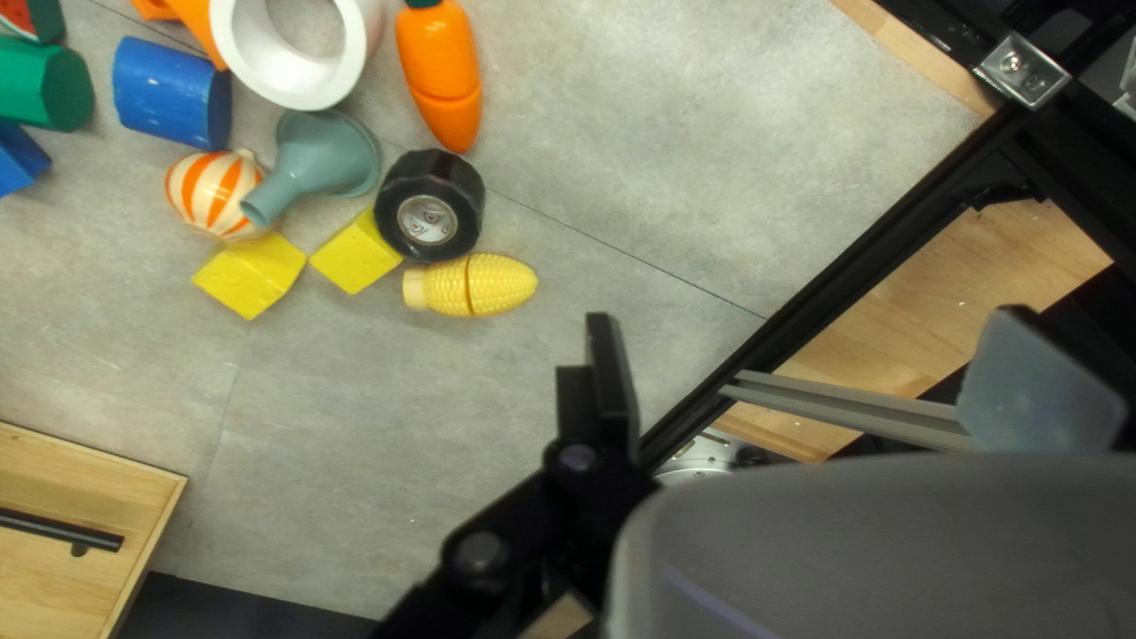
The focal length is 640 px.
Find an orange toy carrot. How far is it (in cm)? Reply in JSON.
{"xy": [432, 25], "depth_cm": 27.2}
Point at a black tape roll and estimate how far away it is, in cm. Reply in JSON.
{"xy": [432, 194], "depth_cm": 32.4}
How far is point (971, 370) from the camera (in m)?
0.153
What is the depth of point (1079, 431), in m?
0.119
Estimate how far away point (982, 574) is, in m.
0.067
